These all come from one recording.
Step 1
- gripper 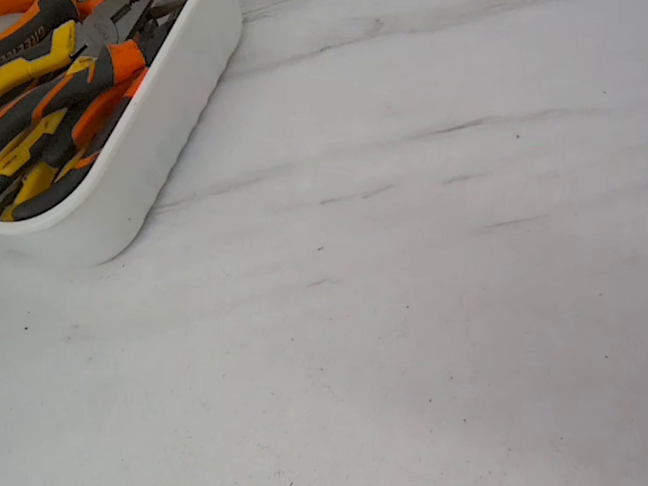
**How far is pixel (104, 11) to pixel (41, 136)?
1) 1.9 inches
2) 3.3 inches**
2) 3.3 inches

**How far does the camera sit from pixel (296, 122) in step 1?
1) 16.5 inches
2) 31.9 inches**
1) 16.5 inches

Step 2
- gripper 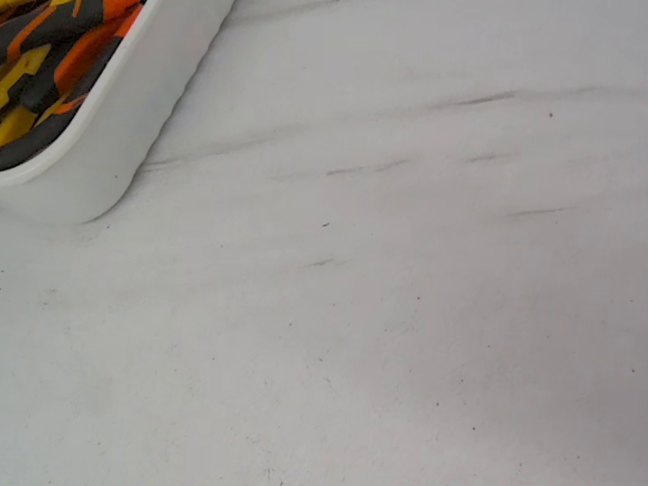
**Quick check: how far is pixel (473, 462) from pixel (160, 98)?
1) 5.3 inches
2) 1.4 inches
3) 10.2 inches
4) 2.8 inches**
3) 10.2 inches

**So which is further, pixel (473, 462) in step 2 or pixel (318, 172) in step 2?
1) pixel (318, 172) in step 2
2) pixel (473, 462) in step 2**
1) pixel (318, 172) in step 2

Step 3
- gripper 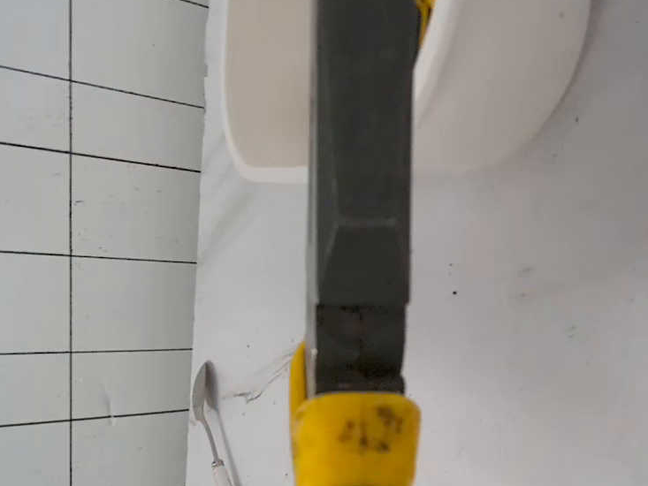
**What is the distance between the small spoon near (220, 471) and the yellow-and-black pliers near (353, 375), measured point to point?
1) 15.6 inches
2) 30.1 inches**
1) 15.6 inches

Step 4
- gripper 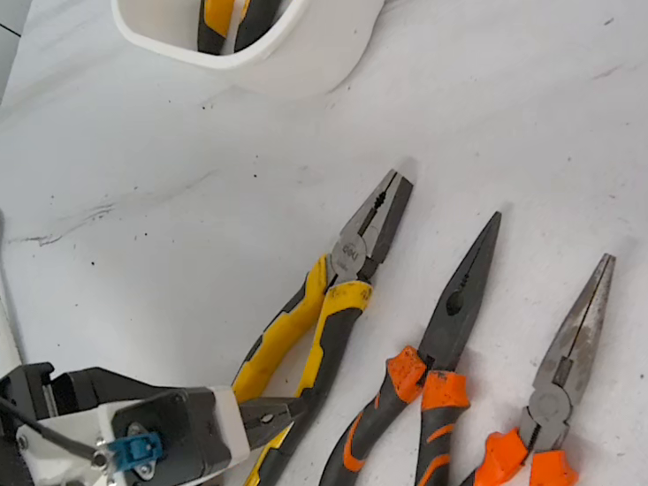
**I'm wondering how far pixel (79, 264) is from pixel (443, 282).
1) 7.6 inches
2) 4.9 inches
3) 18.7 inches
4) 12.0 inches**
4) 12.0 inches

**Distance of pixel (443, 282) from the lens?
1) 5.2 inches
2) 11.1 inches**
2) 11.1 inches

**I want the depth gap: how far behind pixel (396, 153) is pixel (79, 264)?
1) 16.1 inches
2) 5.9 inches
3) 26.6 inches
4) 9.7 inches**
2) 5.9 inches

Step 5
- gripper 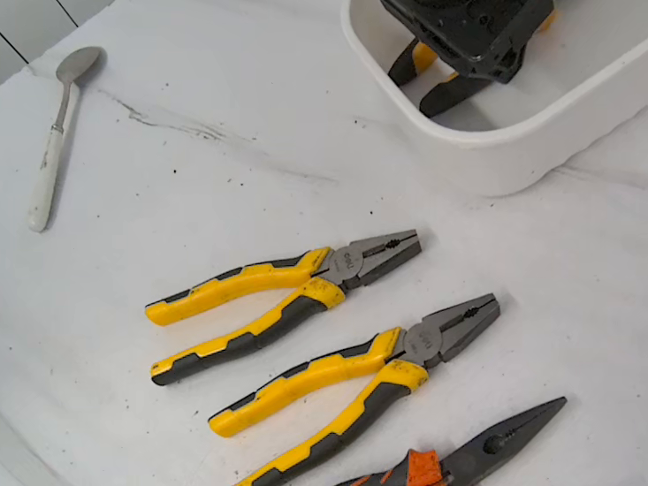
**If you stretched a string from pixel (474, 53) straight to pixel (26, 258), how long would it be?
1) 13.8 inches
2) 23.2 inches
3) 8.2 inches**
1) 13.8 inches

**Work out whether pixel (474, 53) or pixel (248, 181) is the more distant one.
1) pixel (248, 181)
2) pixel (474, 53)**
1) pixel (248, 181)

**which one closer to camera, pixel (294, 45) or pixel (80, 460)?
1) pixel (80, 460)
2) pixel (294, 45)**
1) pixel (80, 460)

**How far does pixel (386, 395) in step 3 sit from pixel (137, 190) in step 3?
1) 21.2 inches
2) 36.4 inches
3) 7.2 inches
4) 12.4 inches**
1) 21.2 inches

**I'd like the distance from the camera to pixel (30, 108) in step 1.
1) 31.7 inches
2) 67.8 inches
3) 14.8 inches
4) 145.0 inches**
3) 14.8 inches

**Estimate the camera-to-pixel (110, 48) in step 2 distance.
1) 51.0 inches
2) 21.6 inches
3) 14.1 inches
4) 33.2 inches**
3) 14.1 inches

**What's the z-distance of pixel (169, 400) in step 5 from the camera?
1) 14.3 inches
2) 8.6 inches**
1) 14.3 inches

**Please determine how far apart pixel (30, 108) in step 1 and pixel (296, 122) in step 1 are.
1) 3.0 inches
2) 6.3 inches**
2) 6.3 inches

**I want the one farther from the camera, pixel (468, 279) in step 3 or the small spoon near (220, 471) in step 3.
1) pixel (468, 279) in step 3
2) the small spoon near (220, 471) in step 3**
2) the small spoon near (220, 471) in step 3

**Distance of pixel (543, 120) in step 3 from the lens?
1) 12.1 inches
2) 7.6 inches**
2) 7.6 inches

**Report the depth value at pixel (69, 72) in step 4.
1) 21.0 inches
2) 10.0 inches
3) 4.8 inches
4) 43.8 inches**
1) 21.0 inches

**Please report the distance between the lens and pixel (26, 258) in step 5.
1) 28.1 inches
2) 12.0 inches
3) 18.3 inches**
3) 18.3 inches

